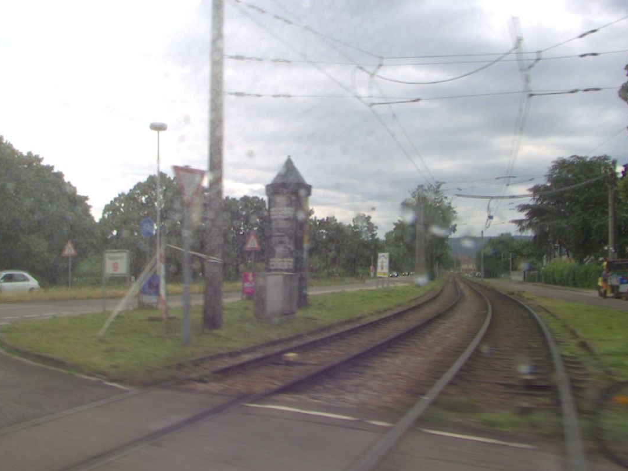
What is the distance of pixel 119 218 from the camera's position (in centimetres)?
6590

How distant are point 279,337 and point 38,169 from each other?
4620 cm

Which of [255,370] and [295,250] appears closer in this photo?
[255,370]

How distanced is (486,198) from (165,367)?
4593 cm

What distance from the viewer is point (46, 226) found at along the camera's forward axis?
49.8 meters

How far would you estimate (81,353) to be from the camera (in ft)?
30.0

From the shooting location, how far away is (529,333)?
16.5 m

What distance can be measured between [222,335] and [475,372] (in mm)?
5226

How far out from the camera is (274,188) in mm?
20729

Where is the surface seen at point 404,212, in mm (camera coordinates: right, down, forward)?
(11861, -2911, 78284)

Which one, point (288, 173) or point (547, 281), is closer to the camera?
point (288, 173)

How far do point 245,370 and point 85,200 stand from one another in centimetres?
4845

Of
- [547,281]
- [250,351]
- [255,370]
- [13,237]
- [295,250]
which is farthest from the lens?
[547,281]

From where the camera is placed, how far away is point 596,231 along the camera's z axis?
181ft

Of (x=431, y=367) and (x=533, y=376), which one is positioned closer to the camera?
(x=533, y=376)

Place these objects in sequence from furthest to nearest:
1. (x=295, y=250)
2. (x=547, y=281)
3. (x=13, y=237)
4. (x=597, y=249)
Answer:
1. (x=547, y=281)
2. (x=597, y=249)
3. (x=13, y=237)
4. (x=295, y=250)

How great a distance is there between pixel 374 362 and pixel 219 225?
4969 millimetres

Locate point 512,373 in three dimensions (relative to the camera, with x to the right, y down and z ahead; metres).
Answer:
(3.25, 2.20, 9.79)

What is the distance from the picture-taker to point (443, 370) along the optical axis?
9948 millimetres

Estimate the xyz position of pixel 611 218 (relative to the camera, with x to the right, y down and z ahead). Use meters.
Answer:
(23.47, -1.22, 48.58)

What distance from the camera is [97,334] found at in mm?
11263

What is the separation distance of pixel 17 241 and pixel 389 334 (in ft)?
136

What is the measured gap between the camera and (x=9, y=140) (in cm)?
5074
